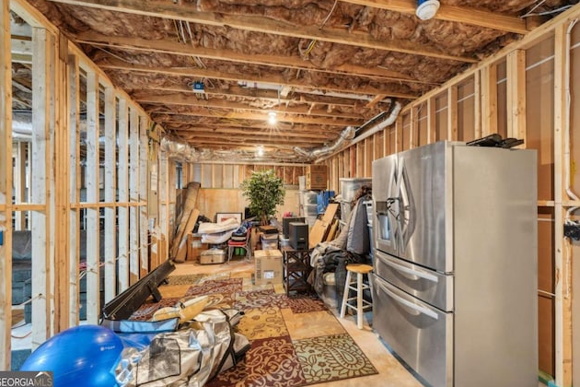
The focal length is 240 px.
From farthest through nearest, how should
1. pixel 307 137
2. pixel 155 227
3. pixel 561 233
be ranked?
pixel 307 137 > pixel 155 227 > pixel 561 233

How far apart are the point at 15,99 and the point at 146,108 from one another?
1.46 meters

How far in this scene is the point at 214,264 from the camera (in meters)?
5.14

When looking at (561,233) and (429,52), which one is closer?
(561,233)

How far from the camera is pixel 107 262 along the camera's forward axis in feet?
9.12

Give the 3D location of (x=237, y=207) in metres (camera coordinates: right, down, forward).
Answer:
(-1.57, 0.43, 7.16)

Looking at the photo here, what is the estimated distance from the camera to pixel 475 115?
239cm

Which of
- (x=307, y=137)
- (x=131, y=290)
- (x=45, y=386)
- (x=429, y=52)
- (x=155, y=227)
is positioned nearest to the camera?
(x=45, y=386)

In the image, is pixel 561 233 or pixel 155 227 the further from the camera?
pixel 155 227

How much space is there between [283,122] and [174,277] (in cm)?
346

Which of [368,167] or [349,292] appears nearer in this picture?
[349,292]

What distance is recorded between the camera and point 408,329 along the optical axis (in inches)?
76.2

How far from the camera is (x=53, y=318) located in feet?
6.09

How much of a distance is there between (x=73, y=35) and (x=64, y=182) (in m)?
1.24

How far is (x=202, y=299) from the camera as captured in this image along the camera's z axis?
2587 mm

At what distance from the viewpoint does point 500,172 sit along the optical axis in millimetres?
1727

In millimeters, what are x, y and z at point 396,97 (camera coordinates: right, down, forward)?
(1409, -1276, 3155)

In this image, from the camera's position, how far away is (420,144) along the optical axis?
318 centimetres

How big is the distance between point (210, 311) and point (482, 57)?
3620mm

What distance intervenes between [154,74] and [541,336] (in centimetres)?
447

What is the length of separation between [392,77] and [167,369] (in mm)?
3297

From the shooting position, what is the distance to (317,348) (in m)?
2.28

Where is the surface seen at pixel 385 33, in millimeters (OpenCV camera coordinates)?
(807, -1354, 2018)
